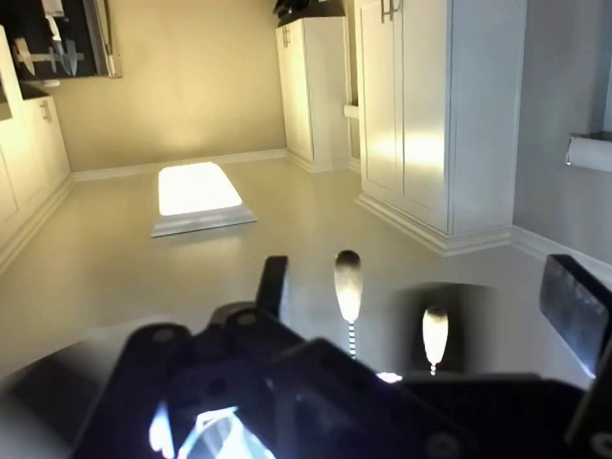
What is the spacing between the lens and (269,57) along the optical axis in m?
3.735

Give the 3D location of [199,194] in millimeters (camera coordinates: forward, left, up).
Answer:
(2750, 612, 202)

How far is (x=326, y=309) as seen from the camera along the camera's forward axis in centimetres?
155.5

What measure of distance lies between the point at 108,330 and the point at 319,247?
0.908 meters

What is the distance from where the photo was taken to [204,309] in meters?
1.619

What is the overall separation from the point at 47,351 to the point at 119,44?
2.663 meters

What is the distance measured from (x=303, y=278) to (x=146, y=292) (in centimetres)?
58.3

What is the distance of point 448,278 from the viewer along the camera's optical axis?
1.683 m

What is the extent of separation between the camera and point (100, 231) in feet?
8.114

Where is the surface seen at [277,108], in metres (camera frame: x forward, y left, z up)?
(3.866, 0.229, 0.999)

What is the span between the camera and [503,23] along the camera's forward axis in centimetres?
164.8

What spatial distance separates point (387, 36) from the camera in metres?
2.065

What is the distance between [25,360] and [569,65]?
6.331 feet

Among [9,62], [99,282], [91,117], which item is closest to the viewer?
[99,282]

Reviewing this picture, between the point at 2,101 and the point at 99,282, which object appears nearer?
the point at 99,282

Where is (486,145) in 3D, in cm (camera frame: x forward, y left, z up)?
(177.3, -69.6, 32.4)

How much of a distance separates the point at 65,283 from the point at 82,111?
202.7 cm

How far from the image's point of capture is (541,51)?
161.1 centimetres

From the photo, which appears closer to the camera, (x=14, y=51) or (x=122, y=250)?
(x=122, y=250)

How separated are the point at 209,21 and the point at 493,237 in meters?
2.720

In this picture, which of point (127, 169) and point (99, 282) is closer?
point (99, 282)

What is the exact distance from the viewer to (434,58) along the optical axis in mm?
1722

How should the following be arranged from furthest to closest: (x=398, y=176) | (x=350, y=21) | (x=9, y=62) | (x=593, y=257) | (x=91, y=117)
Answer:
(x=91, y=117) > (x=350, y=21) > (x=9, y=62) > (x=398, y=176) > (x=593, y=257)
